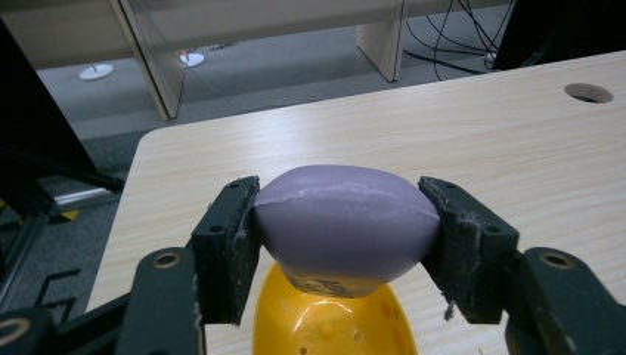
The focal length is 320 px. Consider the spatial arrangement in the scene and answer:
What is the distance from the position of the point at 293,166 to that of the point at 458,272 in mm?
266

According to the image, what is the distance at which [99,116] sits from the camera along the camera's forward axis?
1608mm

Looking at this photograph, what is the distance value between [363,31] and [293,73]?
0.520m

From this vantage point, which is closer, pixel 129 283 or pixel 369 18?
pixel 129 283

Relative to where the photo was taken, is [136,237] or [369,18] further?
[369,18]

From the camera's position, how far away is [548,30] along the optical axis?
1.166 m

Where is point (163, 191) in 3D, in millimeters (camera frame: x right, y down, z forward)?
(-149, 14, 318)

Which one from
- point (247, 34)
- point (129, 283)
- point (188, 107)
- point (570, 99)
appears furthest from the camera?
point (188, 107)

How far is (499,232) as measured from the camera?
2.76 inches

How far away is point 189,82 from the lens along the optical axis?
5.998 ft

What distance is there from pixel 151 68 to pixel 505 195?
1474 mm

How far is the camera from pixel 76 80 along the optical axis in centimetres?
189.5

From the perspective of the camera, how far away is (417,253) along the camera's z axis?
8.3 centimetres

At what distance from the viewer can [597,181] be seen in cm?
30.2

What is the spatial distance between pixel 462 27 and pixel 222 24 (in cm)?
161.1

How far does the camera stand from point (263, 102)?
164.3 centimetres

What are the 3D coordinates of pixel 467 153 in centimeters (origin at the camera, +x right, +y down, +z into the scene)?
(16.3, -2.6, 33.9)

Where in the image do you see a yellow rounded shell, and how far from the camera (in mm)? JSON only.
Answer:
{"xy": [325, 323], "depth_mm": 190}
